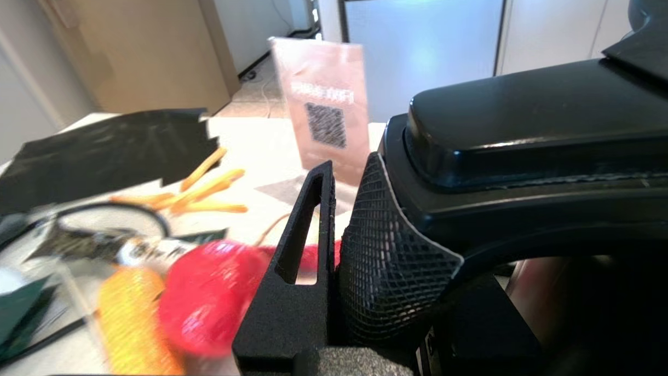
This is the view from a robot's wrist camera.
[request] Tell me the distance from the viewpoint to the point at 383,8. In centimetres, please. A rough figure will do. Answer in JSON.
[reply] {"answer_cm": 149}
[request] What depth does the camera see the point at 245,208 at, in centimetres? A rough figure will do. Answer in JSON.
[reply] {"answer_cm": 39}
[request] Tell me the distance from the camera to the point at 118,118. In centimetres, please. A rough figure will do. Answer in JSON.
[reply] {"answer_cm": 64}
[request] How much extra distance from the camera does the point at 455,75 have compared with the point at 383,286, in centimetres? A rough figure will do. Answer in JSON.
[reply] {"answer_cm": 150}
[request] Say whether the point at 166,94 is located less than 100 centimetres from the camera that shot this. Answer in JSON.
[reply] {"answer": false}
[request] what is distance of the point at 173,169 to the camera
In centimetres, please. A rough figure will do. Answer in JSON.
[reply] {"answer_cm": 48}
[request] Give me the direct distance from the point at 118,118 to the point at 383,286. In centimetres, please. A rough figure will do. Answer in JSON.
[reply] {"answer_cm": 71}
